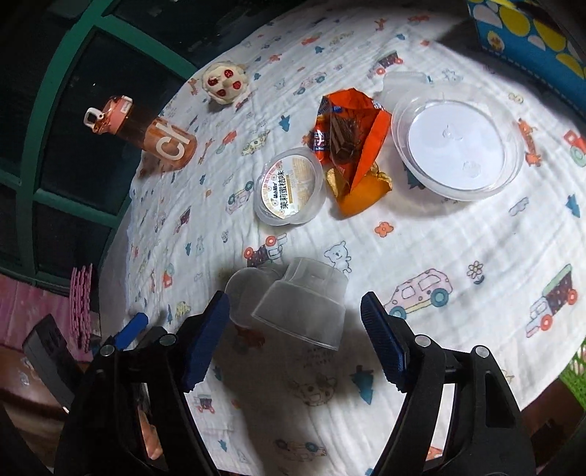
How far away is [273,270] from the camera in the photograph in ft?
0.69

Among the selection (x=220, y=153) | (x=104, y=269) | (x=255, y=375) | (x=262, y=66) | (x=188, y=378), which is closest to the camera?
(x=188, y=378)

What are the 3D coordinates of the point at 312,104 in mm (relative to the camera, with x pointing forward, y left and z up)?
(240, -21, 159)

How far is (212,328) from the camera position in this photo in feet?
0.29

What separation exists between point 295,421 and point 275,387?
38 mm

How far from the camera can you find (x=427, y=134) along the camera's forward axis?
127 mm

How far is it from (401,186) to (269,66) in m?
0.35

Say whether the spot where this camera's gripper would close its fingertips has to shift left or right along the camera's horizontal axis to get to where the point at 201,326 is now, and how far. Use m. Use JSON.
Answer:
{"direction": "left", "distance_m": 0.041}

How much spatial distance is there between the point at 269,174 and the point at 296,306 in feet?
0.40

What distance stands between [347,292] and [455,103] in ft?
0.57

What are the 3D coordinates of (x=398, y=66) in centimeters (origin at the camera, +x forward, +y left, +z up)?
(18.3, -11.9, 19.4)

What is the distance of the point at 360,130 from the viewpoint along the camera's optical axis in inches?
5.38

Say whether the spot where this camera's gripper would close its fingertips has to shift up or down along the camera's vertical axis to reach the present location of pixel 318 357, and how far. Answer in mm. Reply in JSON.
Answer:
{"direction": "down", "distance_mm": 59}

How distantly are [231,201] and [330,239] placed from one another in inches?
5.89

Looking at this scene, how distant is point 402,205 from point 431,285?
63mm

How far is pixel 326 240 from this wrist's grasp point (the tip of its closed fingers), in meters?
0.07

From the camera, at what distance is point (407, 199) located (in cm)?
15.5

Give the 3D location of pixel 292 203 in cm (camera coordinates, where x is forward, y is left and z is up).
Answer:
(19.4, 0.3, 2.8)

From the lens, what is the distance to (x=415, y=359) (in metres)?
0.07

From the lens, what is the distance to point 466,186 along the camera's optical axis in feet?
0.35

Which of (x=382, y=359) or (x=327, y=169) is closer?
(x=382, y=359)

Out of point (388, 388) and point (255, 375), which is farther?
point (255, 375)

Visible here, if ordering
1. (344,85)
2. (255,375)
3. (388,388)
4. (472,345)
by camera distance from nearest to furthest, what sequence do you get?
1. (472,345)
2. (388,388)
3. (255,375)
4. (344,85)

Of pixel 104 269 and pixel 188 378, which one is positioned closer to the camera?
pixel 188 378

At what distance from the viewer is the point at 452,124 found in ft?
0.39

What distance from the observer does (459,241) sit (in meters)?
0.12

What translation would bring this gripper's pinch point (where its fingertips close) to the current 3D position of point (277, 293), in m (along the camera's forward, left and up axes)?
(0.005, 0.012, 0.002)
